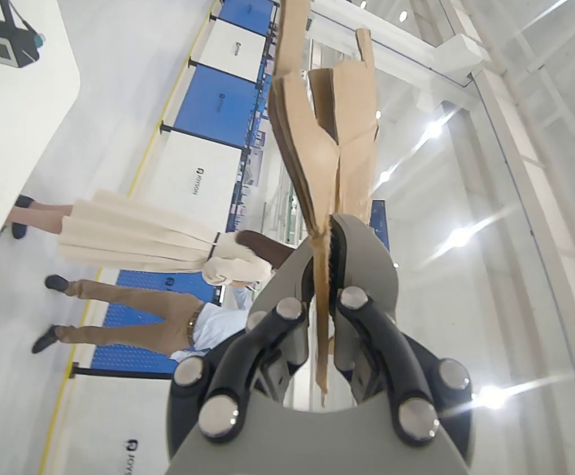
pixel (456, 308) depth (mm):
3036
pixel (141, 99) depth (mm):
2906
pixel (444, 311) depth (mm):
3167
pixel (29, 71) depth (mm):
514
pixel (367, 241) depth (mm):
100
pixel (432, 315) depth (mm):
3323
